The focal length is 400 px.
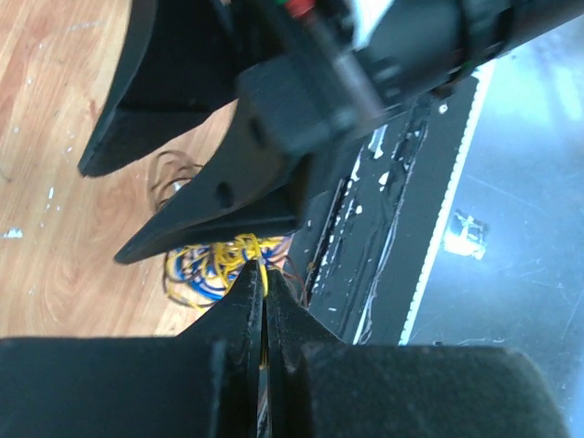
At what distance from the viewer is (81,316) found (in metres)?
0.321

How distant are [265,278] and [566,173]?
54.7 cm

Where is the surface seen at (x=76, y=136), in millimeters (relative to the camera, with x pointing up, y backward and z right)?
(67, -316, -176)

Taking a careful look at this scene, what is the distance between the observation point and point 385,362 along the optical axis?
3.4 centimetres

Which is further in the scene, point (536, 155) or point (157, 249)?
point (536, 155)

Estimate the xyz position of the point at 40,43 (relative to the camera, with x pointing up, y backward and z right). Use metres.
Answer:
(0.139, -0.304, -0.199)

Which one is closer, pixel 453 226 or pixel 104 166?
pixel 104 166

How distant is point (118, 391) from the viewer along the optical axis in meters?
0.031

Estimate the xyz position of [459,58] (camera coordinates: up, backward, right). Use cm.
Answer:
(5.0, -12.8, 5.2)

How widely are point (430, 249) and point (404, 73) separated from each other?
363 millimetres

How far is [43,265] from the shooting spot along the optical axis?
0.309 metres

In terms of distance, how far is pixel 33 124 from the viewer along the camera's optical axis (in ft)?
0.997

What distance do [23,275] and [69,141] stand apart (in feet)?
0.372

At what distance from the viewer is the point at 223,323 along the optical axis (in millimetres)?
88

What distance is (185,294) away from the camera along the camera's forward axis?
35.3 centimetres

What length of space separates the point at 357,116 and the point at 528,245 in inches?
19.98

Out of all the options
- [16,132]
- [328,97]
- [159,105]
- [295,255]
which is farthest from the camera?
[295,255]

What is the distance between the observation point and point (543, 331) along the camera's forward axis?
20.74 inches

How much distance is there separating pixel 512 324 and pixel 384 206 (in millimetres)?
236

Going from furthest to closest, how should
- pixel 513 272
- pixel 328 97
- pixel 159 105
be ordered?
pixel 513 272
pixel 159 105
pixel 328 97

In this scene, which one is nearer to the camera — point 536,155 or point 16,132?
point 16,132

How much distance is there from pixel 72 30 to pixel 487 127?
0.440m

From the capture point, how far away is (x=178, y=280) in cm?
34.7
